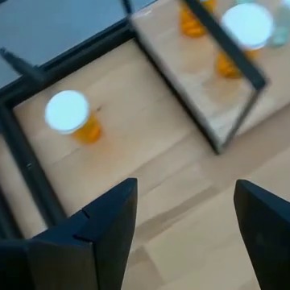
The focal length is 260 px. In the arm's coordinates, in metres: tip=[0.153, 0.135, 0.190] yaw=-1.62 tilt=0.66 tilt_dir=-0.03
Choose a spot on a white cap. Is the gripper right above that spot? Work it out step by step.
White cap: at (68, 112)
Going straight down, the gripper lands at: (175, 217)
Offset right in the picture ~ -0.111 m
Offset up in the picture ~ 0.101 m
Picture right, in the arm's axes = (cos(yaw), sin(yaw)) = (cos(-1.62), sin(-1.62)) = (-0.049, -0.999)
Picture up, in the arm's axes = (-sin(yaw), cos(yaw)) = (0.999, -0.049)
Move = offset right * picture right + offset up * picture up = -0.111 * (-0.049, -0.999) + 0.101 * (0.999, -0.049) = (0.106, 0.106) m
New position = tip + move = (0.153, 0.135) + (0.106, 0.106) = (0.259, 0.241) m
Length of the move = sqrt(0.106**2 + 0.106**2) = 0.150 m
Lined up (within 0.02 m)? 0.150 >= 0.02, so no
